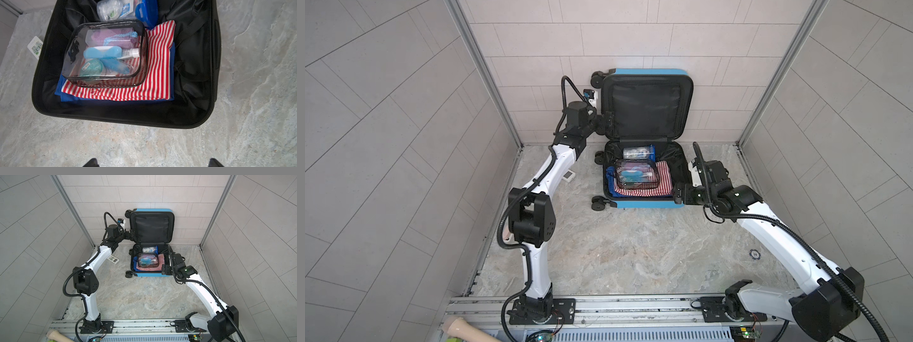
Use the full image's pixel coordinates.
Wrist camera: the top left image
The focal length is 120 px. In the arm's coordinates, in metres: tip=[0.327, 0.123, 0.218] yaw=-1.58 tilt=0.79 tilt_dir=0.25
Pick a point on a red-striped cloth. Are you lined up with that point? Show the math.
Red-striped cloth: pixel (158, 70)
Going straight down, the gripper lands at: (171, 144)
Error right in the image ≈ -0.013 m
Error up in the image ≈ 0.141 m
Image right, in the arm's axes = (cos(yaw), sin(yaw)) = (cos(-1.58), sin(-1.58)) = (-0.009, -1.000)
Image up, in the arm's axes = (-sin(yaw), cos(yaw)) = (1.000, -0.009)
Move = error right × image right + error up × image up = -0.013 × (-0.009, -1.000) + 0.141 × (1.000, -0.009) = (0.141, 0.012) m
Goal = tip + move = (0.327, 0.123) + (0.141, 0.012) = (0.468, 0.135) m
Length of the move = √(0.141² + 0.012²) = 0.142 m
Lined up (within 0.02 m)? 0.142 ≥ 0.02, so no
